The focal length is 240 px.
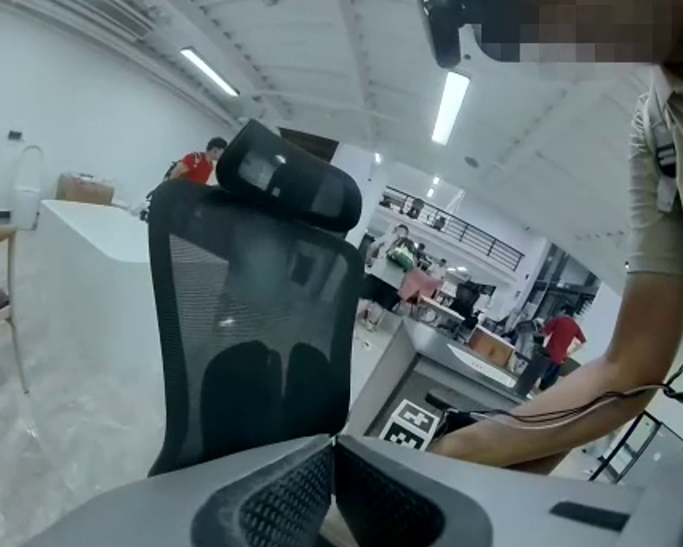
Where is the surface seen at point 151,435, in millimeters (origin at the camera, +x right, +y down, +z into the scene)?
(-818, 663, 707)

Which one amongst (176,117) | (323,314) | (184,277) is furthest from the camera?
(176,117)

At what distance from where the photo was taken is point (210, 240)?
0.397 m

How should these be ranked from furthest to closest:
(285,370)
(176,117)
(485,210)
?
(485,210)
(176,117)
(285,370)

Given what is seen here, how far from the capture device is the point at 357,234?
4016 millimetres

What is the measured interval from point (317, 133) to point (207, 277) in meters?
4.603

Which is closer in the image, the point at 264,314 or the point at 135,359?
the point at 264,314

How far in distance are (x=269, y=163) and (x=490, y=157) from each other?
357.9cm

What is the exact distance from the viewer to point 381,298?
11.494ft

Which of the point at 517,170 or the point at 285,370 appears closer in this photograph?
the point at 285,370

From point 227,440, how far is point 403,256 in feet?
9.765

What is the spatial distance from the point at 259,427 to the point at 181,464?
0.164 m

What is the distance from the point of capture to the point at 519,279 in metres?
5.637

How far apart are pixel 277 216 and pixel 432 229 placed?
6028mm

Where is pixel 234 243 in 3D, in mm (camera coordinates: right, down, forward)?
(-199, -59, 431)

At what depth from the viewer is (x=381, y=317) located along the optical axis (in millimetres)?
3701

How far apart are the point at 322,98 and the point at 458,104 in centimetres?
204.6

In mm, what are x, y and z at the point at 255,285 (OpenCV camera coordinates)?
(-167, 21, 451)

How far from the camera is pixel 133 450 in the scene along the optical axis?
603mm

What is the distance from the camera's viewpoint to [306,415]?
0.494 meters

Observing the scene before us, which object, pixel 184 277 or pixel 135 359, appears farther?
pixel 135 359

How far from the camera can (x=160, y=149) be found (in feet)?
11.664

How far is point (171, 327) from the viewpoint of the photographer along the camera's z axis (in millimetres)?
318
